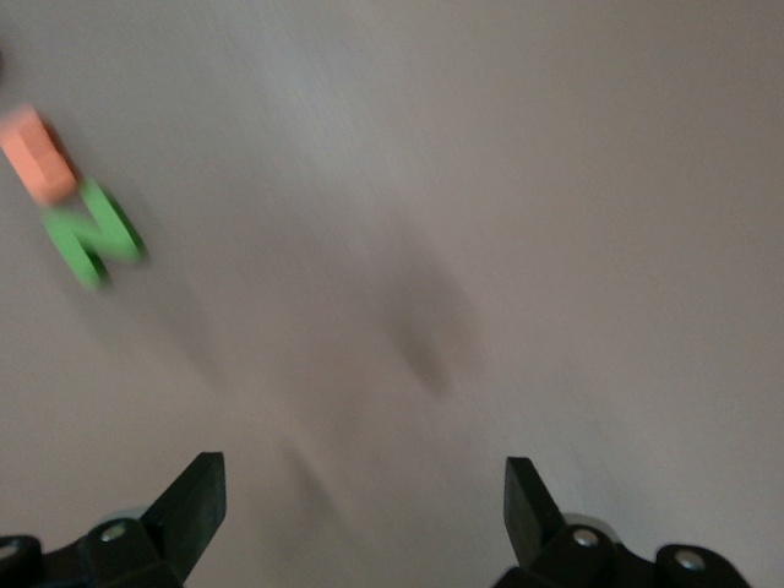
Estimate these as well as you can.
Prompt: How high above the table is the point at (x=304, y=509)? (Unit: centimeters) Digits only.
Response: 0.0

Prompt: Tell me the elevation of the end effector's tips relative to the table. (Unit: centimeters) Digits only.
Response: 4.3

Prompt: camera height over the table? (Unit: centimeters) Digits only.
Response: 20.3

